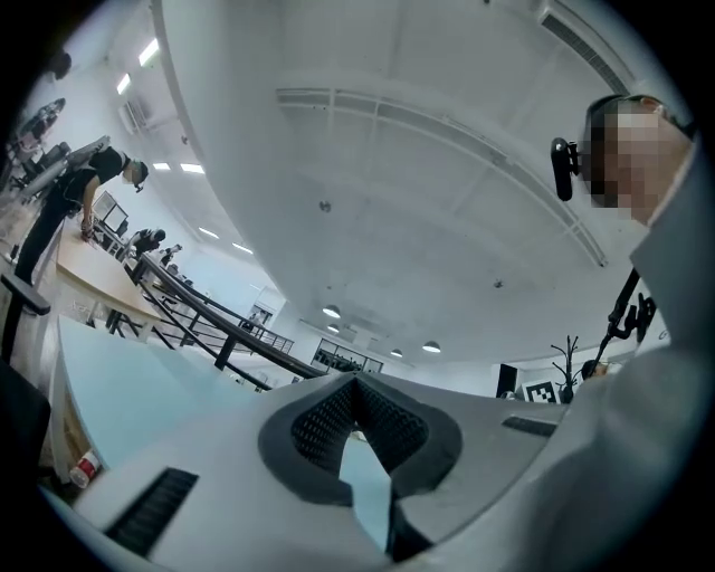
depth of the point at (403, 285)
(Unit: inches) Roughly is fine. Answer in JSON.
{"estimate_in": 158}
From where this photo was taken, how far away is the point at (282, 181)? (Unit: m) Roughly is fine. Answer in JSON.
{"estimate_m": 2.41}
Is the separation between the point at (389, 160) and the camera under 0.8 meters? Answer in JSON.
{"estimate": false}
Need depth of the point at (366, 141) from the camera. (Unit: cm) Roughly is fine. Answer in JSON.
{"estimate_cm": 189}
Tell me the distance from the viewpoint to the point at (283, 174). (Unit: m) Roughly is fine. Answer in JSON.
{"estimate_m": 2.33}
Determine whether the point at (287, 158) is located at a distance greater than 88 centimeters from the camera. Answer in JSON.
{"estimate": true}
